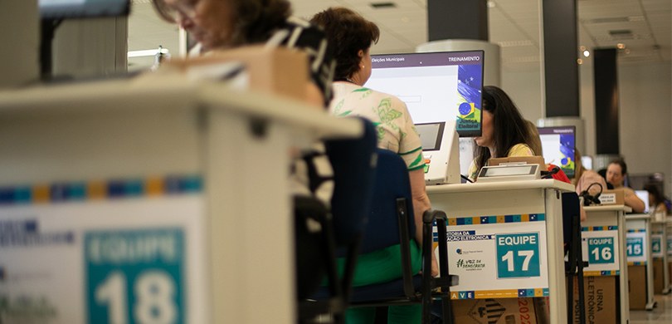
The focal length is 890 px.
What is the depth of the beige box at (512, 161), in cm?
364.3
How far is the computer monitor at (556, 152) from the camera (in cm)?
649.2
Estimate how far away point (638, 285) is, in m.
7.559
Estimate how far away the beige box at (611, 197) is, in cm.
553.1
